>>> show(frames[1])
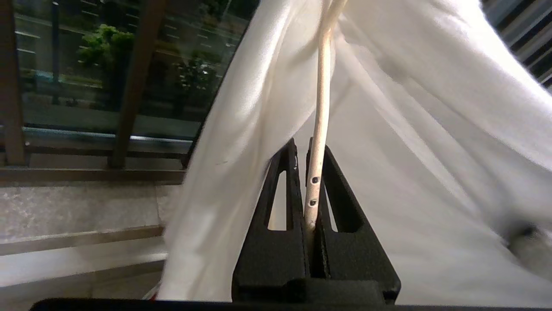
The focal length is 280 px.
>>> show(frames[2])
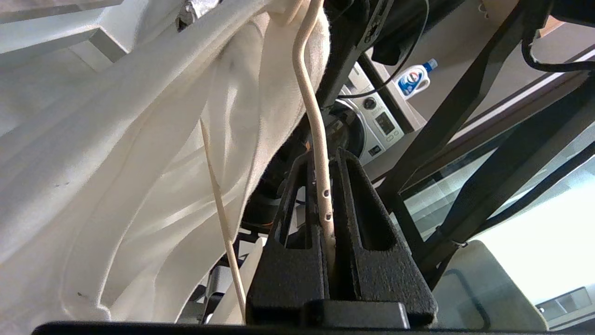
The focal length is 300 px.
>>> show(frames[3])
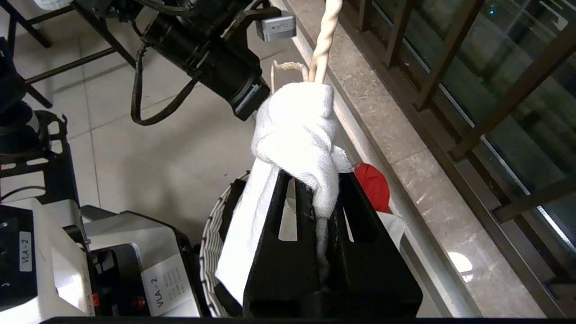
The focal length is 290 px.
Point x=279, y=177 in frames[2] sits 53 centimetres from the camera.
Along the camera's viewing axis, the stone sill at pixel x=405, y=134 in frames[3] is 66 centimetres out.
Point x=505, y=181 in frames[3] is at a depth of 54 centimetres.
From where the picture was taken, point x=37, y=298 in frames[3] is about 27 centimetres away.
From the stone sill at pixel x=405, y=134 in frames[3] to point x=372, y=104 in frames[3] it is 11 centimetres.
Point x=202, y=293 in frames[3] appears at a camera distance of 58 centimetres.
